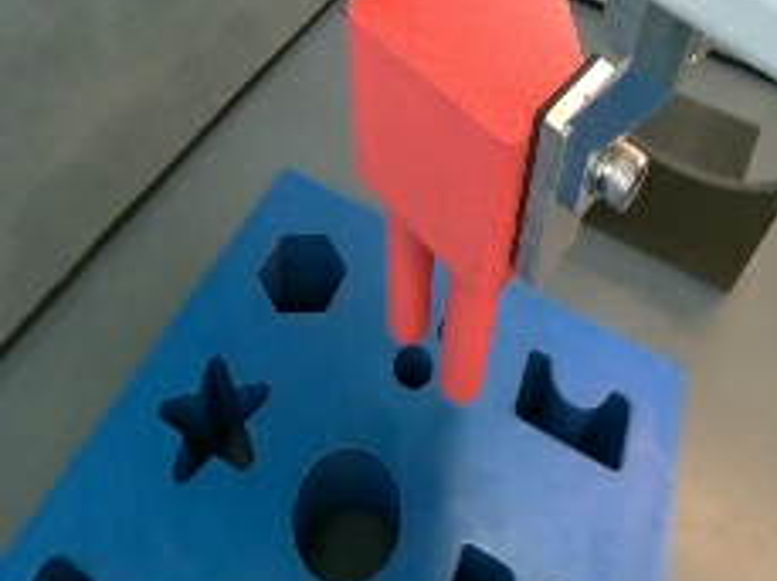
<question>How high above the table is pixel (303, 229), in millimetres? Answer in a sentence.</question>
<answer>Its height is 50 millimeters.</answer>
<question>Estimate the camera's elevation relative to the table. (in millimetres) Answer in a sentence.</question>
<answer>It's 257 millimeters up.</answer>
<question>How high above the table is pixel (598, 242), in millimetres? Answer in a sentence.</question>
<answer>It's 0 millimeters up.</answer>
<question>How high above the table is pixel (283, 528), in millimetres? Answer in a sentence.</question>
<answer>It's 50 millimeters up.</answer>
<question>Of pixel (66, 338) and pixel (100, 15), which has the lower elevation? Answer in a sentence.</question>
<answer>Pixel (66, 338) is lower.</answer>
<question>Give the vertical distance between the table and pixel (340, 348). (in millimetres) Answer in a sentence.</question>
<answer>It's 50 millimeters up.</answer>
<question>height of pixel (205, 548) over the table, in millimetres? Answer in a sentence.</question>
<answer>Its height is 50 millimeters.</answer>
